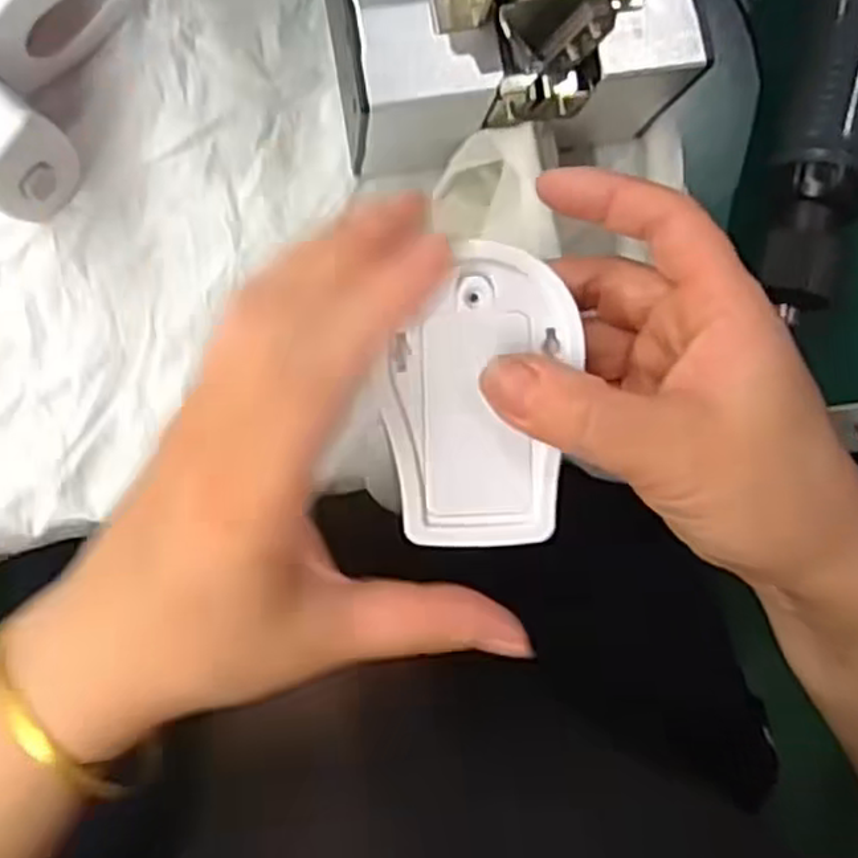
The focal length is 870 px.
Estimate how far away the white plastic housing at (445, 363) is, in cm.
25.6
